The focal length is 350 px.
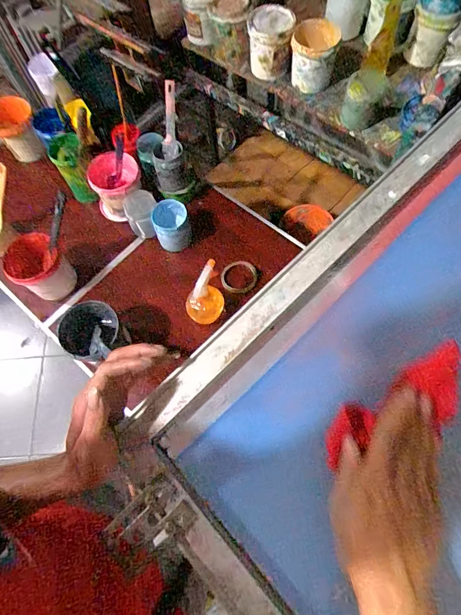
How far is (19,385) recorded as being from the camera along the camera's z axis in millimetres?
1593

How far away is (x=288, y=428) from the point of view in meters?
0.371

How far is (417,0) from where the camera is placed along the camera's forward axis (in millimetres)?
926

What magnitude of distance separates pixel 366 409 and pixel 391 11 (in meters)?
0.973

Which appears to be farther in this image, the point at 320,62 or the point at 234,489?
the point at 320,62

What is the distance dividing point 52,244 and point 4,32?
1.216 meters

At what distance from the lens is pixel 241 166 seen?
1.760m

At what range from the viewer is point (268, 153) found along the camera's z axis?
1704 millimetres

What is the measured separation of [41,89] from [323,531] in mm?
1221

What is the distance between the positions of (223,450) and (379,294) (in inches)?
9.52

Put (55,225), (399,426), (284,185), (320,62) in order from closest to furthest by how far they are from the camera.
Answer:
1. (399,426)
2. (320,62)
3. (55,225)
4. (284,185)

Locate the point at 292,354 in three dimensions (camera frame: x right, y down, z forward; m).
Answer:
(0.070, 0.053, 0.393)

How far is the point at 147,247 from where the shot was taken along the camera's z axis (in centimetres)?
93.5

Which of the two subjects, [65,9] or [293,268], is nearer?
[293,268]

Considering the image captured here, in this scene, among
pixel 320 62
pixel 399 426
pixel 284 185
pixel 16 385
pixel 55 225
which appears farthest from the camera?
pixel 284 185

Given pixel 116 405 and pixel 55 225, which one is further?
pixel 55 225

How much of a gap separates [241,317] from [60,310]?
0.648m

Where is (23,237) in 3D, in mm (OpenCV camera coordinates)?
(-514, -173, 870)

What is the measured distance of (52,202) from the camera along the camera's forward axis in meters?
1.050

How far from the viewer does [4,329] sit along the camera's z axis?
1.571 m

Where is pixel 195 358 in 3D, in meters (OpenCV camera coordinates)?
(-0.037, 0.054, 0.374)

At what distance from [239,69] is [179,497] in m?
1.176

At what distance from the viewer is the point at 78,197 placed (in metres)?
0.970
